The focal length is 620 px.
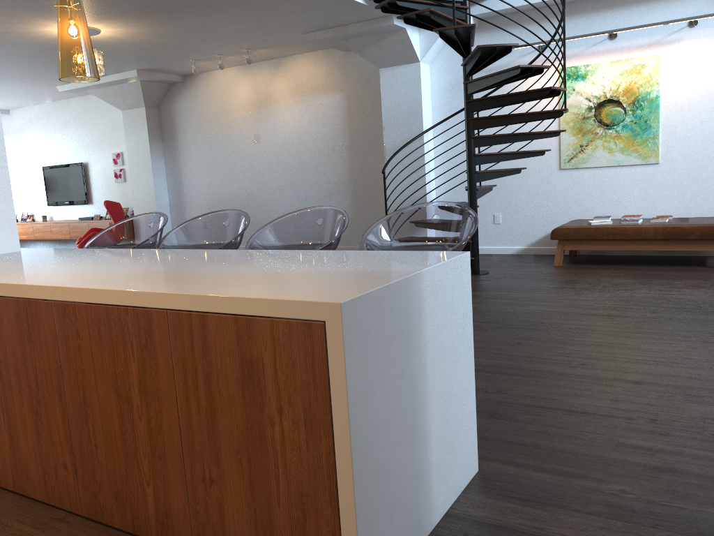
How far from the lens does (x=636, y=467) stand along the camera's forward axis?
234 cm

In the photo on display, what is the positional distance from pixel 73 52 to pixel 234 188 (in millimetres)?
8061

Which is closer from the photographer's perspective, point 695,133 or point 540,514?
point 540,514

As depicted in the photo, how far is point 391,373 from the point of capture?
175cm

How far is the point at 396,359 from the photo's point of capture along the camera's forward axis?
178 cm

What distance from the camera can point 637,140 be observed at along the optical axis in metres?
7.13

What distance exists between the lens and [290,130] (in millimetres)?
9564

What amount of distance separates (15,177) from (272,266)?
13404 mm

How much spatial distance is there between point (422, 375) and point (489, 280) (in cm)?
458

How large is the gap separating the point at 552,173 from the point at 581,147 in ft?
1.48

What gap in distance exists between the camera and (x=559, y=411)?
9.58ft

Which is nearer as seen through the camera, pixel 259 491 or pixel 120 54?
pixel 259 491

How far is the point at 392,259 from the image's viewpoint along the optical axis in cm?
218

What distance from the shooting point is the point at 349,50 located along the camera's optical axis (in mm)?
8779

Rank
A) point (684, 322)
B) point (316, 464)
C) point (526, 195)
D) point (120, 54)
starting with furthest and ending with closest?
point (120, 54) > point (526, 195) > point (684, 322) > point (316, 464)

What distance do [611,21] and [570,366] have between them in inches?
204

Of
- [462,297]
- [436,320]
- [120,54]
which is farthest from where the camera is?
[120,54]

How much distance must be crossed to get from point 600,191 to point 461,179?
1.77m

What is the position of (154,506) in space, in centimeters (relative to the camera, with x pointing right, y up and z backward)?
(-66, -78, -202)

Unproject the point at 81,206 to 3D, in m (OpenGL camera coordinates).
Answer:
(-5.55, 1.23, -12.44)

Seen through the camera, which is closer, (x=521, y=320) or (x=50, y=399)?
(x=50, y=399)

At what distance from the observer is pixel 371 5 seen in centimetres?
689

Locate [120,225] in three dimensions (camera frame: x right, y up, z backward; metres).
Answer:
(-1.48, 0.27, -3.86)
